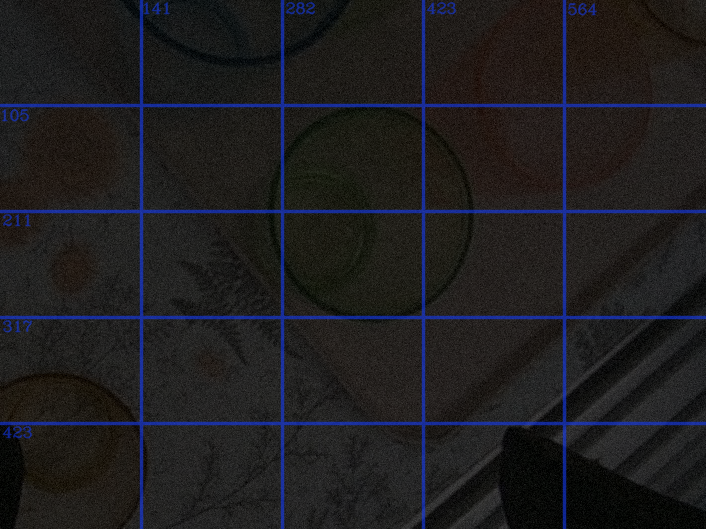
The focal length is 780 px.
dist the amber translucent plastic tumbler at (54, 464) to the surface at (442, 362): 20 cm.
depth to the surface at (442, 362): 41 cm.
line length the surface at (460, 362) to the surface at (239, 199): 14 cm.
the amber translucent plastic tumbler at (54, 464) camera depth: 35 cm.
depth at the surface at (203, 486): 37 cm.
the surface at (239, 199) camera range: 38 cm.
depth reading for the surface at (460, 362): 42 cm.
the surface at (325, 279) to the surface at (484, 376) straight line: 10 cm.
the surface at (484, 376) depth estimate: 42 cm.
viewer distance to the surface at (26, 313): 35 cm.
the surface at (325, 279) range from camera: 39 cm.
